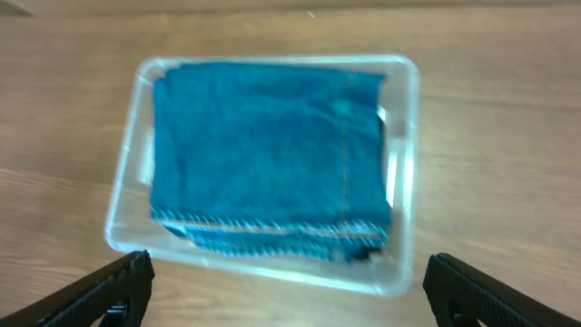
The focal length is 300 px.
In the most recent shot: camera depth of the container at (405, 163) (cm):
33.5
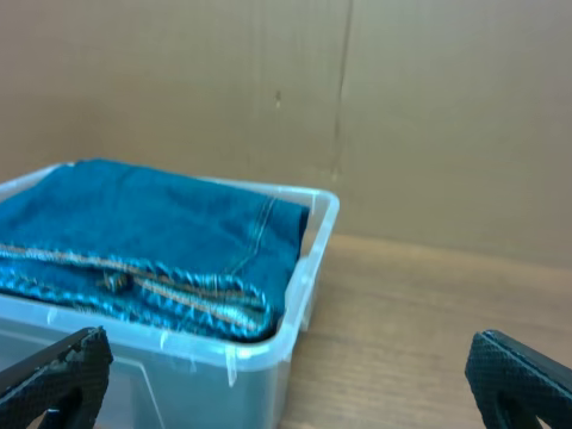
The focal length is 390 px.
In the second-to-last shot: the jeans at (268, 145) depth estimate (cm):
37.8
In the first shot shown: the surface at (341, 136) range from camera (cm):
38.7
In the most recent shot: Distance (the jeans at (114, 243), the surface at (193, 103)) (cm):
40.9
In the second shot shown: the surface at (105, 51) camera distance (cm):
68.4
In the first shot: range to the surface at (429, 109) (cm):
46.7
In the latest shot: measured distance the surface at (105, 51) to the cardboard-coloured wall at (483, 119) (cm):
63.9
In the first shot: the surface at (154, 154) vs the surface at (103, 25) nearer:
surface at (154, 154)
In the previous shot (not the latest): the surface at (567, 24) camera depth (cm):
44.6
